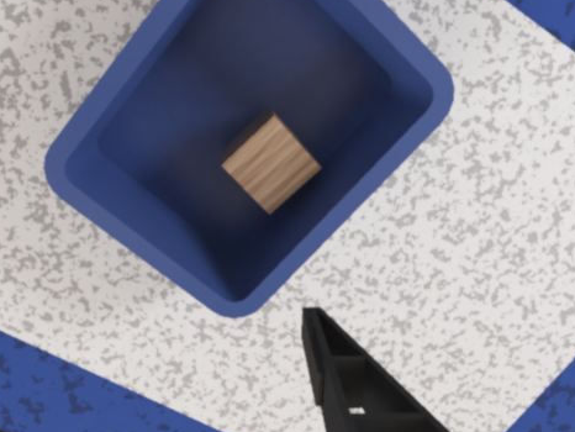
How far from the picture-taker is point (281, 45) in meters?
0.22

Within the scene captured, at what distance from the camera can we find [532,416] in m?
0.30

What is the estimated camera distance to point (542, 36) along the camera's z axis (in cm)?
23.2

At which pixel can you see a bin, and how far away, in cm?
(216,85), 22.0 cm

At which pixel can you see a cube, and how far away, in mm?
(269, 161), 204 mm

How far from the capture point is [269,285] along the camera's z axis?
198 millimetres

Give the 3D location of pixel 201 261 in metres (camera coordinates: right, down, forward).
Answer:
(-0.035, 0.018, 0.212)

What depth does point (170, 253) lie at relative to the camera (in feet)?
0.64

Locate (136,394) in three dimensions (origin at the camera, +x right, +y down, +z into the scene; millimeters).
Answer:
(-79, 93, 268)

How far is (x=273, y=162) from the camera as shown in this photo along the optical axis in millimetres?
205

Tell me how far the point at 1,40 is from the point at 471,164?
20.7cm

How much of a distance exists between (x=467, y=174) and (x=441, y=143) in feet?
0.06

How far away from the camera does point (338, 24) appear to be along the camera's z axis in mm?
218

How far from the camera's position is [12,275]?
0.785 feet

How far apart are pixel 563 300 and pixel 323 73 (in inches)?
6.56

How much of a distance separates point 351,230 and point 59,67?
0.14 metres
